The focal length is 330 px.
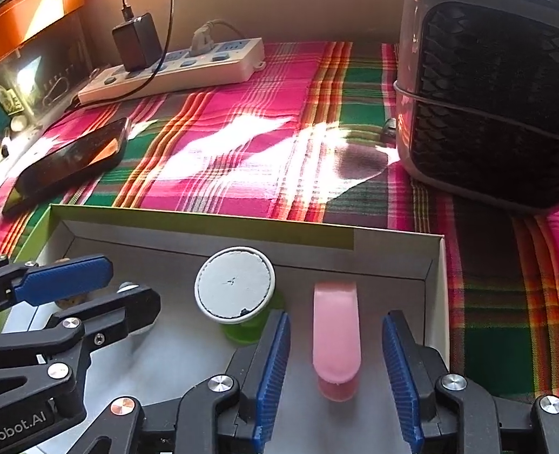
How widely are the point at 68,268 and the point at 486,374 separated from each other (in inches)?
8.12

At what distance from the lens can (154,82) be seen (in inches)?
13.36

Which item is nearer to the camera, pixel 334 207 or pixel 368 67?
pixel 334 207

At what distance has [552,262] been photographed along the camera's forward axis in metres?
0.138

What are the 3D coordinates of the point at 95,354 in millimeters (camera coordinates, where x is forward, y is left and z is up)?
(155, 105, -68)

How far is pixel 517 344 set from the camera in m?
0.118

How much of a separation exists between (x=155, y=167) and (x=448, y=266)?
21.9cm

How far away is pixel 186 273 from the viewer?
176mm

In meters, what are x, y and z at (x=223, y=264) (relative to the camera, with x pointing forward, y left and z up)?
(0.137, 0.024, -0.015)

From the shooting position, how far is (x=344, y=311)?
0.402ft

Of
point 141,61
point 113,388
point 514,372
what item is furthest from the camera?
point 141,61

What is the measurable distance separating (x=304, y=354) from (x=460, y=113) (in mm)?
135

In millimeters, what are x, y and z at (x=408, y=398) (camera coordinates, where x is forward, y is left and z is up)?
(72, -31, -44)

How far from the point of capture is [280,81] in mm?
311

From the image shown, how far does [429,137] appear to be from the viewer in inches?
6.09

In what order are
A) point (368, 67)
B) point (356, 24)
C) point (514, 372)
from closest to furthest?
point (514, 372)
point (368, 67)
point (356, 24)

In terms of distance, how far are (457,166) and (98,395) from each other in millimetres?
226

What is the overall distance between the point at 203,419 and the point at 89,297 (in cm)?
14.9

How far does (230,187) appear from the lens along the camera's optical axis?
216 millimetres

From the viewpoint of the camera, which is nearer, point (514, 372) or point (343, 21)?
point (514, 372)

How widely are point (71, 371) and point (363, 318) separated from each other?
120mm

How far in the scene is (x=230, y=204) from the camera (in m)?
0.206

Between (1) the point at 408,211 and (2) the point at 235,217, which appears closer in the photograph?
(2) the point at 235,217
